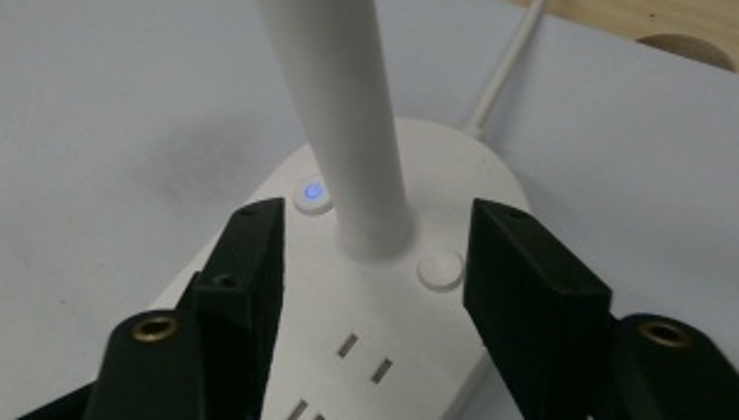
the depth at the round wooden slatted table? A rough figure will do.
Not in view

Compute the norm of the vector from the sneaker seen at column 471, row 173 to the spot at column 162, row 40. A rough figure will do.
Sneaker not found

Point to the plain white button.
column 440, row 269

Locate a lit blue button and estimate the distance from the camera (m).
column 313, row 196, 0.19 metres

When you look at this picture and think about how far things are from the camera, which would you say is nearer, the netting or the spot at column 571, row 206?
Not in this picture

